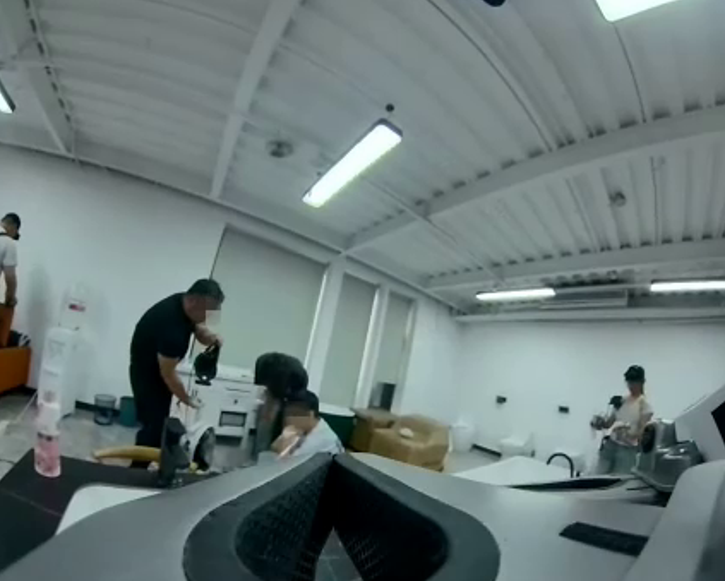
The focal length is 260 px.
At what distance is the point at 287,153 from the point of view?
177.1 cm

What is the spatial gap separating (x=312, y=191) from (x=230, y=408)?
7.437 feet

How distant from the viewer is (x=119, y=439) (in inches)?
59.79

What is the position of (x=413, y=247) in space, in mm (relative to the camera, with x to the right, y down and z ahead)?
(707, -592, 3597)

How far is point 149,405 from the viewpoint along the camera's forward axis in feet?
3.851

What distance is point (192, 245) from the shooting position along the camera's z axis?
272.5 cm

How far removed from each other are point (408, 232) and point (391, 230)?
33.2cm

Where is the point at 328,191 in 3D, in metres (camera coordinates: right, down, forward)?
(-0.279, -0.864, 2.191)

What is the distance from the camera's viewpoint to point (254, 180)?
8.715ft

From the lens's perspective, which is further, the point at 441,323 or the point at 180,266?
the point at 441,323

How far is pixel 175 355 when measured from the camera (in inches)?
49.74

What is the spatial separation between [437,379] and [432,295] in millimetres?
1566

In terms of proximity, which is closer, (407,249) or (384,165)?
(384,165)

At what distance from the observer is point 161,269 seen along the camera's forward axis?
2477 millimetres

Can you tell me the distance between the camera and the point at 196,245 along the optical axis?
108.30 inches

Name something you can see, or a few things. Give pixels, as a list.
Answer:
- pink bottle (47, 448)

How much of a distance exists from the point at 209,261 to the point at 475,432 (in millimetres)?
5077

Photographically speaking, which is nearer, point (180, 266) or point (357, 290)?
point (180, 266)
